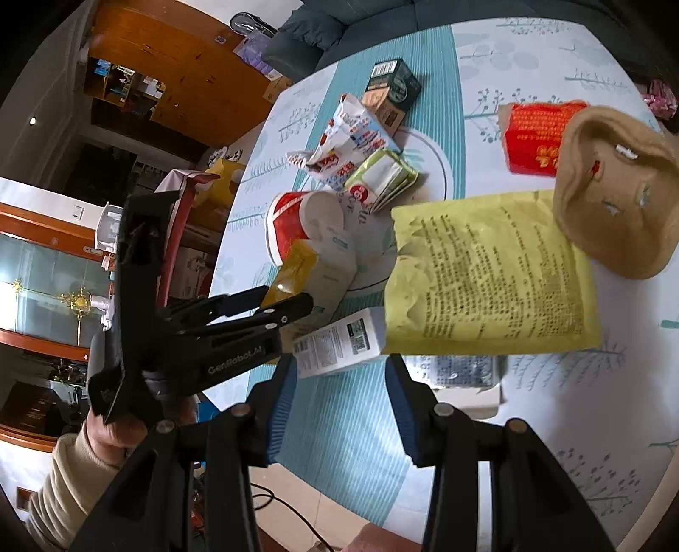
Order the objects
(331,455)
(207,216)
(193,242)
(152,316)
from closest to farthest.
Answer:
1. (152,316)
2. (331,455)
3. (207,216)
4. (193,242)

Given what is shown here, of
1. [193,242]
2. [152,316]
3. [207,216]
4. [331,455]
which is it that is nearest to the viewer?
[152,316]

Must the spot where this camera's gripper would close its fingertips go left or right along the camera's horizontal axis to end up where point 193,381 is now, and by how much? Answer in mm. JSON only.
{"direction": "left", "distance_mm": 75}

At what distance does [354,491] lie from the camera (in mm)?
194

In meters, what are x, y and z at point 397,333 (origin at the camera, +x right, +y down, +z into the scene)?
(0.030, 0.022, 0.133)

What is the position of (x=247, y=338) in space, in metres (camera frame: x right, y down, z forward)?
(-0.050, 0.025, 0.133)

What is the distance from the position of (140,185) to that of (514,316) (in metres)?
4.33

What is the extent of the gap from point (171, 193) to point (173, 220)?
0.94 metres

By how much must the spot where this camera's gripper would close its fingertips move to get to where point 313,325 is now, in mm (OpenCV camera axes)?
(-25, -8, 100)

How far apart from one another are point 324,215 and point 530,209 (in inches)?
6.74

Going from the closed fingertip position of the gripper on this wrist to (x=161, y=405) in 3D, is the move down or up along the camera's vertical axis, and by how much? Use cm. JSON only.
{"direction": "down", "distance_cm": 2.4}

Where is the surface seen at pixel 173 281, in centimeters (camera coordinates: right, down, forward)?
(-105.3, -6.9, 139.9)

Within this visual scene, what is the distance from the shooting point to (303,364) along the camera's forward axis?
217mm

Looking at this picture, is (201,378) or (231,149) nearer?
(201,378)

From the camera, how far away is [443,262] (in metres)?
0.13

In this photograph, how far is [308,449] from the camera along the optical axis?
23.6 centimetres

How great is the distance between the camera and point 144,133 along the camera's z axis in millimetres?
2322

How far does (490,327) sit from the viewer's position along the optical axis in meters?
0.12

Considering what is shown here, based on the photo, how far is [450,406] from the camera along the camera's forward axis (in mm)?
80

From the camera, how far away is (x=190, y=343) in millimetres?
121

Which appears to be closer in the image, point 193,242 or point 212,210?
point 212,210

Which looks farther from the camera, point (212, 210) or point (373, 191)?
point (212, 210)

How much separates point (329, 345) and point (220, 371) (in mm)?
95

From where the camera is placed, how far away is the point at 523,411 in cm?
13.1

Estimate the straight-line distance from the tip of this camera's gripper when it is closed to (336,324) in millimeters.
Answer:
69

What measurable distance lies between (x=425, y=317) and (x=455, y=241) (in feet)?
0.16

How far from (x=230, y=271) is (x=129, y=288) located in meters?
0.31
